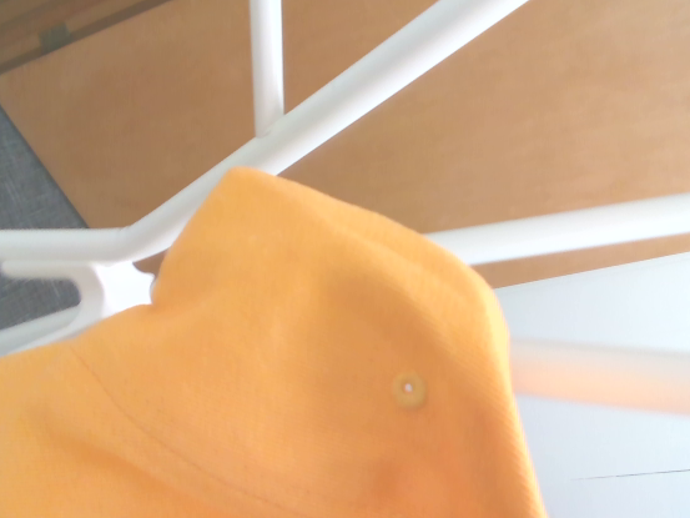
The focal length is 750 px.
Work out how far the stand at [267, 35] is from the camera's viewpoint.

about 301 millimeters

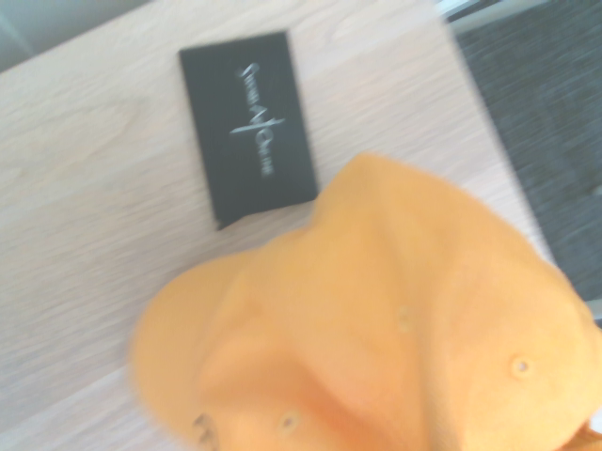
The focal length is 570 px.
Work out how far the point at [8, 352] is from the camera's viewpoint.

about 316 millimeters

